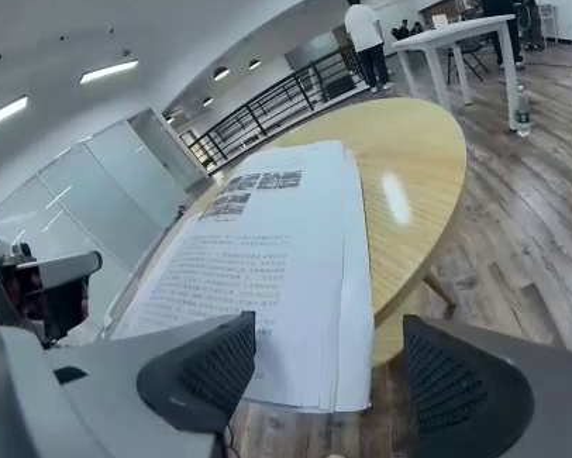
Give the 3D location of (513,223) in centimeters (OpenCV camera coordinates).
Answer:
(98.3, -1.0, 61.9)

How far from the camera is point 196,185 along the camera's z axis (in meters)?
5.47

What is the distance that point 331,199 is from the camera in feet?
0.60

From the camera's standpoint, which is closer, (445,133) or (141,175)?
(445,133)

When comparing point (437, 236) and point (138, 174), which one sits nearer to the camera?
point (437, 236)

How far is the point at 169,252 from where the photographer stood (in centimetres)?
34.6

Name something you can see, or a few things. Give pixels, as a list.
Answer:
- book (262, 258)

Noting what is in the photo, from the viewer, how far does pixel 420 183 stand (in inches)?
5.80

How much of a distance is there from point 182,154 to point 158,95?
1.59 meters

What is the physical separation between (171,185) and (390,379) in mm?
5253

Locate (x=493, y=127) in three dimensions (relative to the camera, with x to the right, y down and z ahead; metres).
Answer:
(1.473, -0.733, 0.999)

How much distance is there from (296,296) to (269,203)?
0.327 ft

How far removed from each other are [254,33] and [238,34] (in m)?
0.31

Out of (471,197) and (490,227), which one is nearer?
(490,227)

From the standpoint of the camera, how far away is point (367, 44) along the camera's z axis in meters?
2.52

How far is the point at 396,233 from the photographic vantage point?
0.13 meters

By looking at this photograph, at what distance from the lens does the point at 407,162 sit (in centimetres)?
17.6

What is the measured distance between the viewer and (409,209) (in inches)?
5.45
